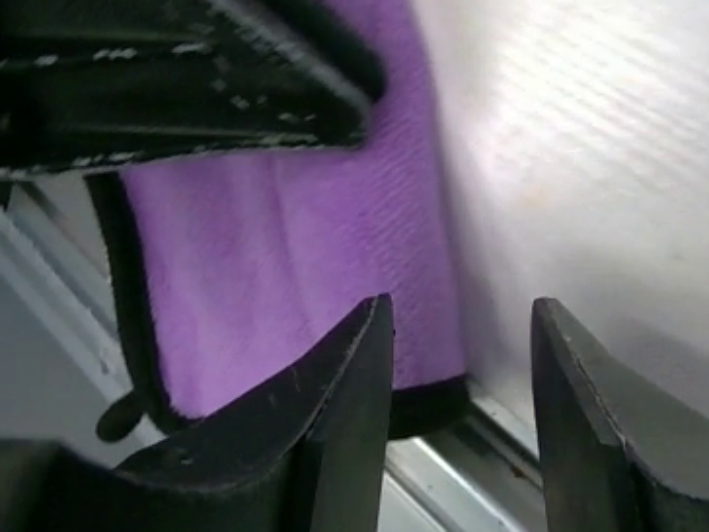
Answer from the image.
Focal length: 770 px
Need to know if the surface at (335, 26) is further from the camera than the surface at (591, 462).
Yes
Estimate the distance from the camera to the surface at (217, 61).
~0.155 m
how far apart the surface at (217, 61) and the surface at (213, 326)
~0.086 m
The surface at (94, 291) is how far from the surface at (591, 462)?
~0.247 m
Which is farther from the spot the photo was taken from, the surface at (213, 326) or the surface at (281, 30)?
The surface at (213, 326)
